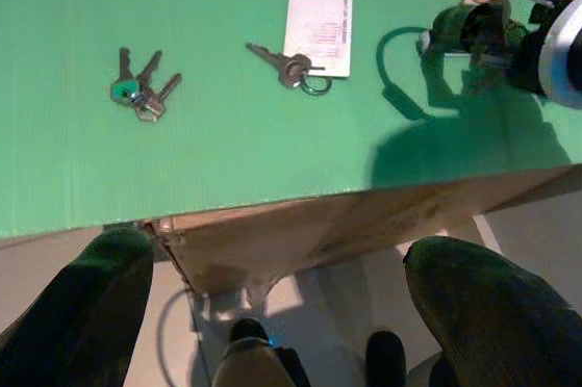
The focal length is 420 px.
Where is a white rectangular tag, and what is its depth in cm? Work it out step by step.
Pixel: (318, 33)
Edges: (285, 31), (349, 34)
Span in pixels = √((349 − 285)² + (34 − 31)²) = 64 px
Physical span ≈ 5.0 cm
Depth = focal length × physical span ÷ span in pixels = 420 × 5.0 ÷ 64 = 32.8 cm
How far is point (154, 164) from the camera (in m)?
0.29
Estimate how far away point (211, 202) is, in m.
0.28
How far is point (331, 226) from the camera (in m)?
0.40
